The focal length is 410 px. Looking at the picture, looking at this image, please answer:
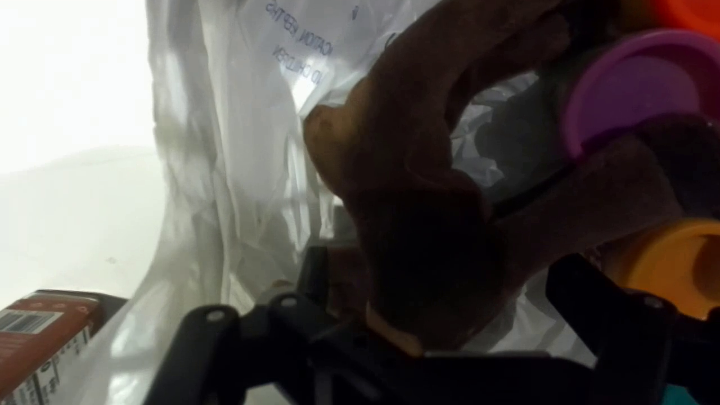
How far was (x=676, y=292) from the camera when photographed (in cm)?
15.8

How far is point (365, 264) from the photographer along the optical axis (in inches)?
6.52

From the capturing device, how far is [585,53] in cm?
15.6

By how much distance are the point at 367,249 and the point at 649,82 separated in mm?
110

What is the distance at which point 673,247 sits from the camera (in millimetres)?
152

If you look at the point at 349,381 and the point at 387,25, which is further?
the point at 387,25

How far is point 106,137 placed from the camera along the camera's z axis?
19.5 cm

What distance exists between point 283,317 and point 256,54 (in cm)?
11.7

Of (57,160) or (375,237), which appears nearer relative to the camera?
(375,237)

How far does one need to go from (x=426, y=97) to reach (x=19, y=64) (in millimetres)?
183

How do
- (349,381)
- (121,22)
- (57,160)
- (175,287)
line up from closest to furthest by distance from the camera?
(349,381)
(175,287)
(121,22)
(57,160)

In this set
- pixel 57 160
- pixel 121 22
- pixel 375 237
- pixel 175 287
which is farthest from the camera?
pixel 57 160

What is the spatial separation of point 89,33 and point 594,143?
0.686ft

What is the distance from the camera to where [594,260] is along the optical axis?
0.591 feet

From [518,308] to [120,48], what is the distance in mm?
225

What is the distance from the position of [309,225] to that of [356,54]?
0.256 ft

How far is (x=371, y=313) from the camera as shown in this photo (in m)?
0.165

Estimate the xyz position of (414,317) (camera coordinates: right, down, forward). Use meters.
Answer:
(0.019, 0.042, 0.154)

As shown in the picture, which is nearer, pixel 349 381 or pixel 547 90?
pixel 349 381

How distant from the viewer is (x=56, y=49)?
183 mm

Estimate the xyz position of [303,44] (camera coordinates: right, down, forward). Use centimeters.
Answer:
(-2.5, -6.7, 17.2)

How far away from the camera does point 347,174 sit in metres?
0.156

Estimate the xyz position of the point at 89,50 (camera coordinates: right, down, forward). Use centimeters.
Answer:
(-12.1, -6.8, 18.3)
